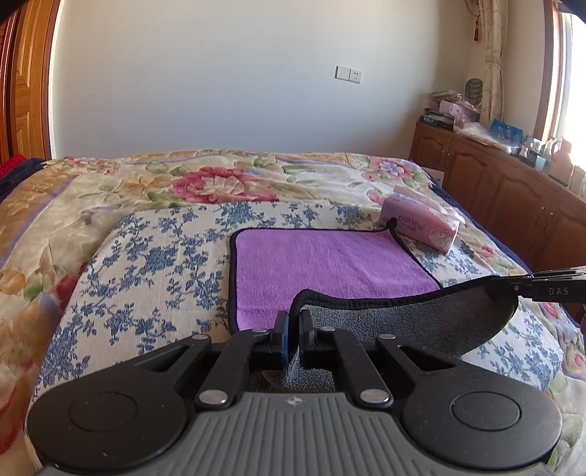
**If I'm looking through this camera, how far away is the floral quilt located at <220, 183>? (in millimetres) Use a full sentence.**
The depth of the floral quilt located at <220, 183> is 670 mm.

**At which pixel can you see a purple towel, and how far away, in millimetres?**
<330, 264>, 377 mm

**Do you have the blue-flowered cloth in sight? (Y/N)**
Y.

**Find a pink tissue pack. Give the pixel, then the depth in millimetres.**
<421, 227>, 473 mm

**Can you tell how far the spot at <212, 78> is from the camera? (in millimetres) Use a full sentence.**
The distance from the camera to the spot at <212, 78> is 1276 mm.

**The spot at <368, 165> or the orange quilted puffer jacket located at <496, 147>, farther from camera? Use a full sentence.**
I can't spot any orange quilted puffer jacket.

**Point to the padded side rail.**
The camera can't see the padded side rail from here.

